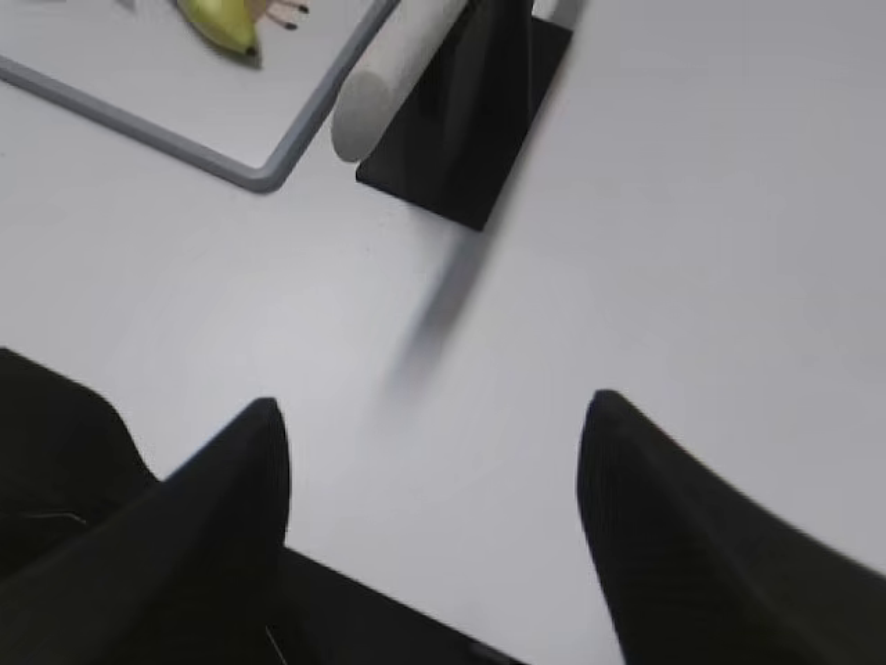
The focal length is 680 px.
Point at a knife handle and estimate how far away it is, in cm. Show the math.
Position in the image: (395, 63)
Edge pixels: (363, 54), (412, 85)
Apparent span = sqrt((412 - 363)**2 + (85 - 54)**2) = 58 px
Physical span ~ 1.9 cm
Distance = focal length * physical span / apparent span = 680 * 1.9 / 58 = 22.3 cm
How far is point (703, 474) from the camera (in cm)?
9.1
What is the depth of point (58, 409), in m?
0.31
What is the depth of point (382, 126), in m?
0.22
